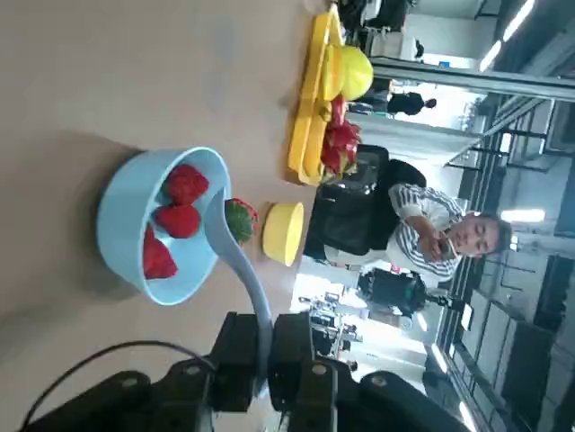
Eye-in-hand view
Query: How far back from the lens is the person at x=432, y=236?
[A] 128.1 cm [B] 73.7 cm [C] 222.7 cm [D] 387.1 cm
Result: [A]
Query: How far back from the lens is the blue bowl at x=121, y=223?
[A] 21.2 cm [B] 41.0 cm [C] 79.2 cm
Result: [A]
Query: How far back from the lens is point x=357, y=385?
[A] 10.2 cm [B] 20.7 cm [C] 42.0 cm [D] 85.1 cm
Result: [A]
